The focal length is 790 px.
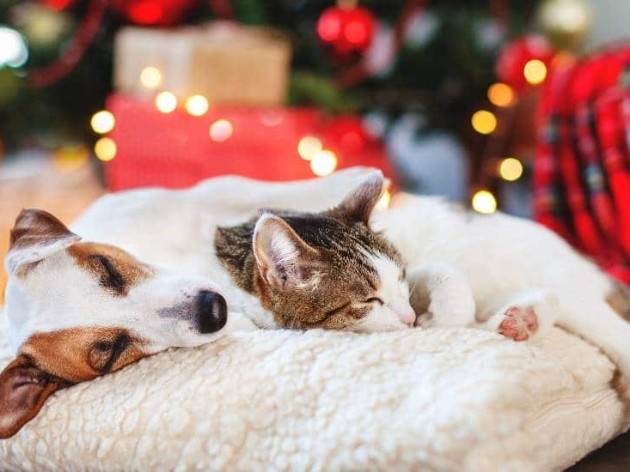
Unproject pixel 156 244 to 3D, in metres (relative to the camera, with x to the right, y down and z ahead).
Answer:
(-0.22, 0.01, 1.08)

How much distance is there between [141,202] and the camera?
1164 millimetres

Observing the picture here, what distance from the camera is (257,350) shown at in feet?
3.05

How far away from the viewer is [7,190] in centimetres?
237

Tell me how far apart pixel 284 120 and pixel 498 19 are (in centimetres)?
94

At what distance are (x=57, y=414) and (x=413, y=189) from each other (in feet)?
7.06

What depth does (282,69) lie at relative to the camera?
2.35m

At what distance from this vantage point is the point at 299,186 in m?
1.23

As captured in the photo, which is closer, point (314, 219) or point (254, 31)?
point (314, 219)

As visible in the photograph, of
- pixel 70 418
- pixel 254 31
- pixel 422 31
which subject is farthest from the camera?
pixel 422 31

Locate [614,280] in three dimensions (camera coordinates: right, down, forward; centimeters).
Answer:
(48, 7, 124)

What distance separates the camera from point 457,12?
272 centimetres

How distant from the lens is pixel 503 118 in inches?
103

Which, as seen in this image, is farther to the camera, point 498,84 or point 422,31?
point 422,31

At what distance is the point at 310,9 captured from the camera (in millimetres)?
2794

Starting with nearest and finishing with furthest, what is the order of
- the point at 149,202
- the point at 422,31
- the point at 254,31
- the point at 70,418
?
the point at 70,418 < the point at 149,202 < the point at 254,31 < the point at 422,31

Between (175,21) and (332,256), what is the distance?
1.74m

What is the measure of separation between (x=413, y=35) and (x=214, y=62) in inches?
46.3

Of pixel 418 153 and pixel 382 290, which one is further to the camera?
pixel 418 153

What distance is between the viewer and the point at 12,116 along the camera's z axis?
2.74m

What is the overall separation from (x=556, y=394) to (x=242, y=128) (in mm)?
1504

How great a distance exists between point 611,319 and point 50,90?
7.16 ft

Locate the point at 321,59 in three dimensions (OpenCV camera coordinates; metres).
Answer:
(0.02, -0.62, 2.77)
